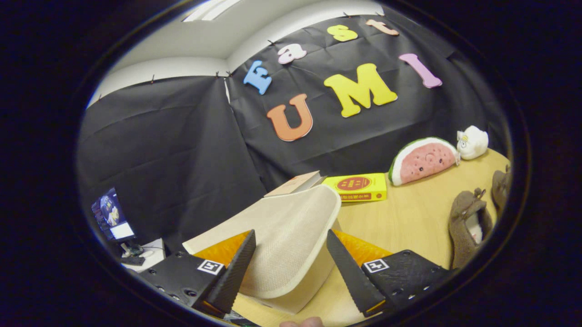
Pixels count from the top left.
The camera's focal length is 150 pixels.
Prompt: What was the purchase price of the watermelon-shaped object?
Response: The price of the watermelon-shaped object cannot be determined from the photo.

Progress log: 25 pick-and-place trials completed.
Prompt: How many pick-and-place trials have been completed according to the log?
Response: According to the log, 25 pick-and-place trials have been completed.

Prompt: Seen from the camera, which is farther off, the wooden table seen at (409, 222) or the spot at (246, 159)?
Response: The spot at (246, 159)

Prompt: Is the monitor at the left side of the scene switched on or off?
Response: On

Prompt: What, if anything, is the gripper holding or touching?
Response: A beige, flat object with a rounded corner is between the gripper's jaws, although it is not clear whether it is firmly held.

